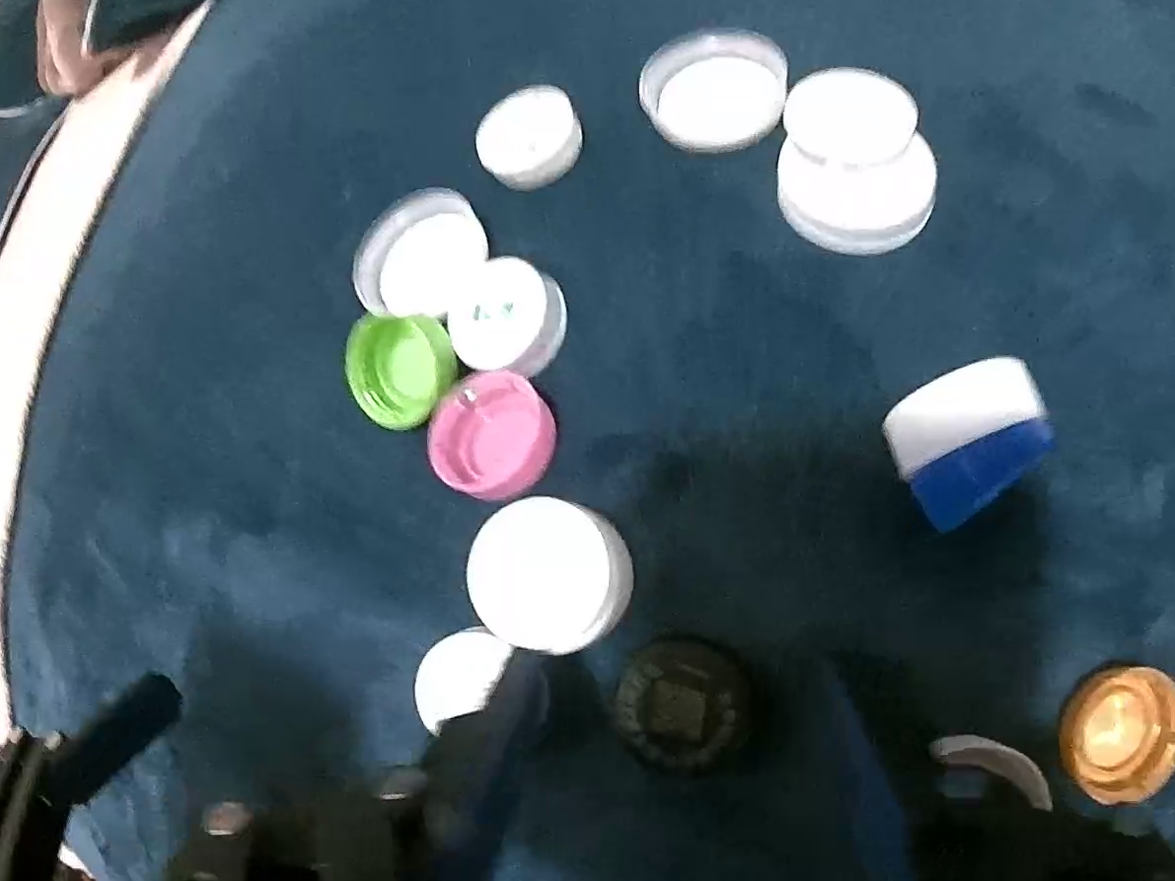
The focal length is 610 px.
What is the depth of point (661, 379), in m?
0.131
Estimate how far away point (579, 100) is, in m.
0.146
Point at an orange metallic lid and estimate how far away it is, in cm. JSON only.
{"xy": [1122, 732], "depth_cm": 9.2}
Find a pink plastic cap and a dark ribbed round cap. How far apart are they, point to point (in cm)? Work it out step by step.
Pink plastic cap: at (490, 434), depth ≈ 13.3 cm
Dark ribbed round cap: at (681, 717), depth ≈ 11.4 cm
Gap in the image plane ≈ 7.2 cm
Depth gap = 13.3 − 11.4 = 1.9 cm
Straight-line distance = √(gap in the image plane² + depth gap²) = √(7.2² + 1.9²) = 7.4 cm
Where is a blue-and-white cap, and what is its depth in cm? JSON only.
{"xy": [972, 439], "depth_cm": 9.4}
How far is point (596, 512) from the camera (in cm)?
13.1
